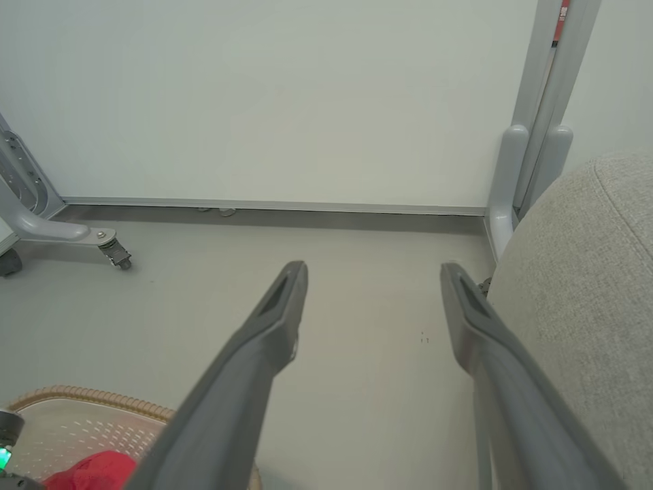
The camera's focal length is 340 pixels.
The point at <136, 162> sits 69.5cm from the camera.
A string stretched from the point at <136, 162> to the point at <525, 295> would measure 72.6cm.
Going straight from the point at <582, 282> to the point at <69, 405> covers 45.8cm.
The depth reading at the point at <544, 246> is 23.0cm.
